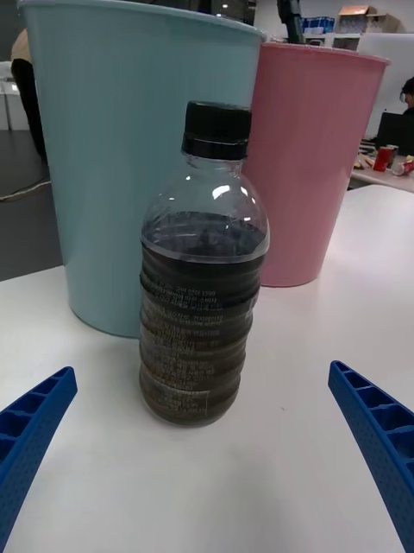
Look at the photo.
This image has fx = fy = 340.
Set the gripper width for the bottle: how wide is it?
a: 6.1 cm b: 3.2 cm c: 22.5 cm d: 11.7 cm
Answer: a
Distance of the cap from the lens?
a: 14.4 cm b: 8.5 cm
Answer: a
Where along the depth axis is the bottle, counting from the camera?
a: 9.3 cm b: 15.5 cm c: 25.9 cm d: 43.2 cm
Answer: b
